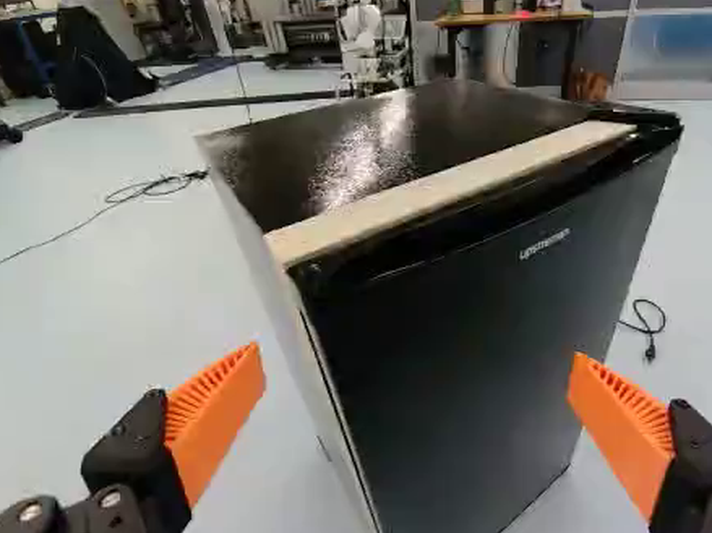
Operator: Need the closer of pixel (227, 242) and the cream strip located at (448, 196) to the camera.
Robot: Comparing pixel (227, 242) with the cream strip located at (448, 196), the nearer to the camera is the cream strip located at (448, 196).
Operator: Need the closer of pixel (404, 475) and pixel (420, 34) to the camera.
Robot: Comparing pixel (404, 475) with pixel (420, 34), the nearer to the camera is pixel (404, 475).
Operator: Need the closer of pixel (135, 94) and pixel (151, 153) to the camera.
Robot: Comparing pixel (135, 94) with pixel (151, 153), the nearer to the camera is pixel (151, 153).
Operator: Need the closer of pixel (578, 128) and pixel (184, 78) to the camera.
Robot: Comparing pixel (578, 128) with pixel (184, 78), the nearer to the camera is pixel (578, 128).
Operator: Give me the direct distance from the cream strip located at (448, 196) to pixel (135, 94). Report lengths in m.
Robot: The segment joining the cream strip located at (448, 196) and pixel (135, 94) has a length of 5.49 metres.
